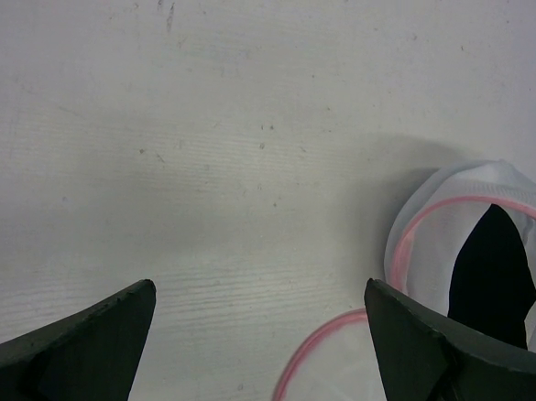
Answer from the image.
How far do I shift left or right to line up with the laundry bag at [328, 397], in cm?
Roughly 4.6 cm right for the laundry bag at [328, 397].
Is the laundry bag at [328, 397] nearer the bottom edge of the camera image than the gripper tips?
Yes.
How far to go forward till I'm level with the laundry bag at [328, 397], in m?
It's 0.011 m.
